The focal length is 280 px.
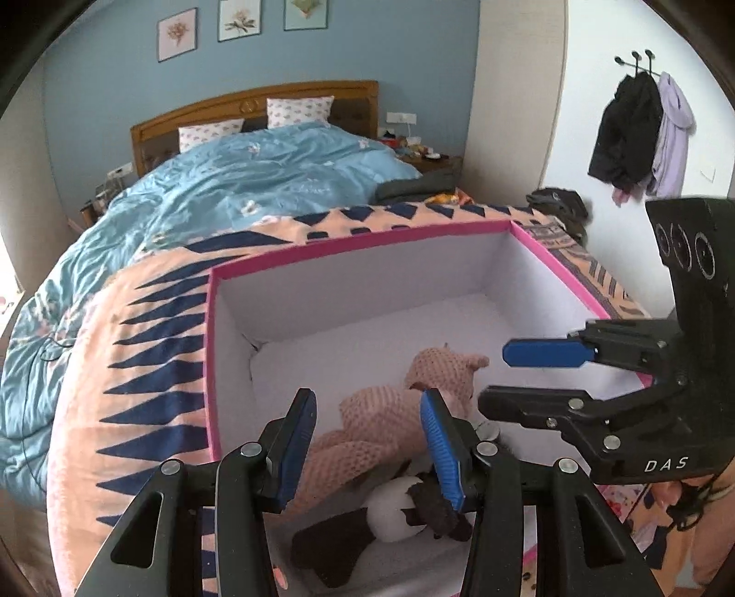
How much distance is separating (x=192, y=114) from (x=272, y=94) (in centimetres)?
52.0

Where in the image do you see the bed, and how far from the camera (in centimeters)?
(257,179), 70.8 centimeters

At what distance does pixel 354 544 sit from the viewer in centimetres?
14.2

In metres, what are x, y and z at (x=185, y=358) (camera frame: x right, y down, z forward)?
(-0.190, 0.040, 0.248)

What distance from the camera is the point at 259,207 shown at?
571 millimetres

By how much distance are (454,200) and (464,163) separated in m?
1.914

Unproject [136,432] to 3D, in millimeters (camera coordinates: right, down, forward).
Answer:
(-223, 109, 187)

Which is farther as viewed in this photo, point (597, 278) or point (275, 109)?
point (275, 109)

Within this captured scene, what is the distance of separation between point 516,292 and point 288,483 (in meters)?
0.261

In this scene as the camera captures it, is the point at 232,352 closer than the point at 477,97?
Yes

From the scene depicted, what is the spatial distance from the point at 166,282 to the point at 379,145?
4.475 ft

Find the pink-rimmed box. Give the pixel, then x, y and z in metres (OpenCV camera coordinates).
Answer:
(367, 279), at (0.000, -0.034, 0.239)

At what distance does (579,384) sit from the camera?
0.193 m

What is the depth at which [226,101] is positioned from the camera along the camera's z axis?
117.3 centimetres

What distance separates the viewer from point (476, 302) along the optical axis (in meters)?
0.291

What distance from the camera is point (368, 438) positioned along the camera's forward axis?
15.8 cm

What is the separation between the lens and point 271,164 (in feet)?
2.699

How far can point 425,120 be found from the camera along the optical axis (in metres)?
1.747
